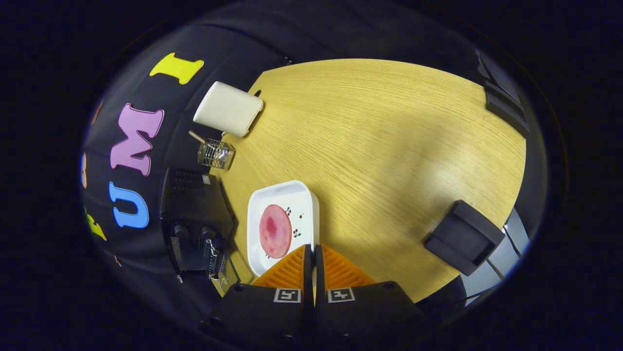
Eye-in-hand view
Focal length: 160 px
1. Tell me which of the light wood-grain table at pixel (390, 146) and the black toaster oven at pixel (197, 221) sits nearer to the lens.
the light wood-grain table
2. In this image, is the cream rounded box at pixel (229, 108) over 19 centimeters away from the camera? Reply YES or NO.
YES
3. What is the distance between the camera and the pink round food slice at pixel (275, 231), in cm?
roughly 20.3 centimeters
